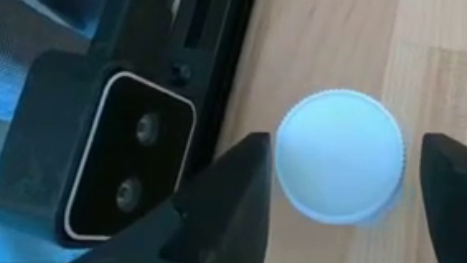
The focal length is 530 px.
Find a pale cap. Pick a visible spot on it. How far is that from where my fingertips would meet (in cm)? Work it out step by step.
Where the fingertips would meet: at (348, 163), depth: about 10.9 cm
Pale cap: at (339, 157), depth: about 10.7 cm
Ahead = object depth - fingertip depth = 10.7 - 10.9 = -0.2 cm
Right of the fingertips: about -0.2 cm
Down from the fingertips: about -0.1 cm
Distance = sqrt(ahead^2 + right^2 + down^2) = sqrt((-0.2)^2 + (-0.2)^2 + (-0.1)^2) = 0.3 cm
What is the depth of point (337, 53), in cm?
17.1
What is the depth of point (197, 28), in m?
0.176
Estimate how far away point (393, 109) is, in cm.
16.1
